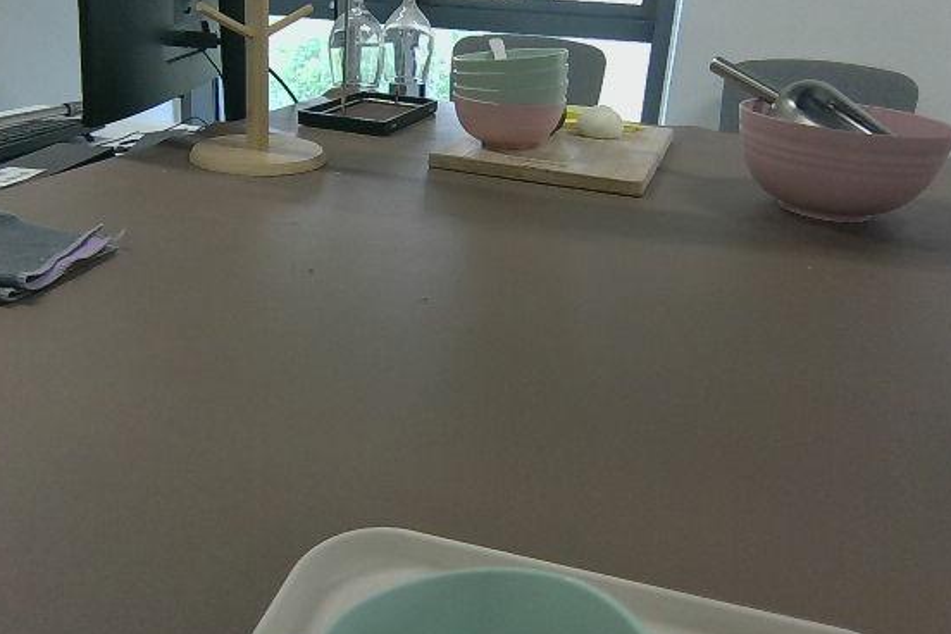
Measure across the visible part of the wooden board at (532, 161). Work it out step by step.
Actual size ≈ 25.9 cm
Endpoints: (429, 161), (658, 161)
Size in the image = 658 - 429 = 229 px
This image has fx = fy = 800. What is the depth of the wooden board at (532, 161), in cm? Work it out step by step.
Distance from the camera = focal length * actual size / size in the image = 800 * 25.9 / 229 = 90.5 cm
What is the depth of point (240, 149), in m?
0.883
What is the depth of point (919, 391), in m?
0.455
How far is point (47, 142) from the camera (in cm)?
123.3
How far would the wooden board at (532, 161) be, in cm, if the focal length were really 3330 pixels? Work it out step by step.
Distance from the camera = focal length * actual size / size in the image = 3330 * 25.9 / 229 = 376.6 cm
